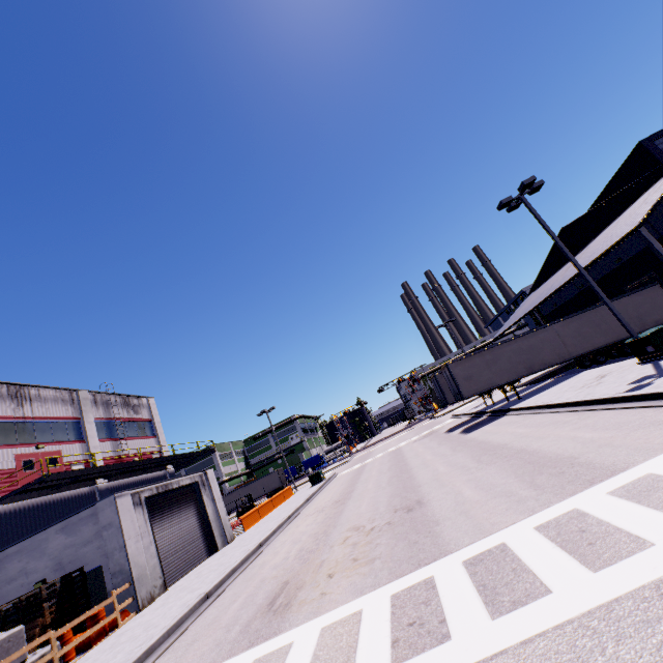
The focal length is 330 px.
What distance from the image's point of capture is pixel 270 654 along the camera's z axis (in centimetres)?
598

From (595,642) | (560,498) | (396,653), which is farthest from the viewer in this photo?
(560,498)

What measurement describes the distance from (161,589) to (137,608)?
5.56ft

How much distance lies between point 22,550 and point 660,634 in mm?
22668

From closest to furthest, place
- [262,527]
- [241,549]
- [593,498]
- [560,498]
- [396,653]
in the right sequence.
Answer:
[396,653]
[593,498]
[560,498]
[241,549]
[262,527]

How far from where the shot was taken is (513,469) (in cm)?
956

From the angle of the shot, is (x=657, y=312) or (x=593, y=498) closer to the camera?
(x=593, y=498)

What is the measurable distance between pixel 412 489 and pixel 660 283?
23864 millimetres

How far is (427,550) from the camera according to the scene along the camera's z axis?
278 inches

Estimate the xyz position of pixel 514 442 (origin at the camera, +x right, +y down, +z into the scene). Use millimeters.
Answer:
(6959, 4239, 12617)

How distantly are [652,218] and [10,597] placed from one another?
40397 millimetres

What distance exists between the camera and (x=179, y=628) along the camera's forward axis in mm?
9812

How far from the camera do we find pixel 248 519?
25.1 m

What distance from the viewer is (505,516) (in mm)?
6879

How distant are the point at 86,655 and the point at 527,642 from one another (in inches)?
583

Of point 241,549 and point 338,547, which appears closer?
point 338,547

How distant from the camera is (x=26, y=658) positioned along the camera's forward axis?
1002cm

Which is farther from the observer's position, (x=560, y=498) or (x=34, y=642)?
(x=34, y=642)

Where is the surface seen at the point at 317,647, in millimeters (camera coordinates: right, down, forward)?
(-230, 5213, 5461)

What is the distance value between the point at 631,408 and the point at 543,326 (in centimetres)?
1489

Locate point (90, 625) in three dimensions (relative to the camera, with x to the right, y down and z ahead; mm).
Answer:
(-9014, 10991, 12406)

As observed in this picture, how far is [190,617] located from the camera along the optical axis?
1034cm

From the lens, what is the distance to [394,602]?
5695 mm
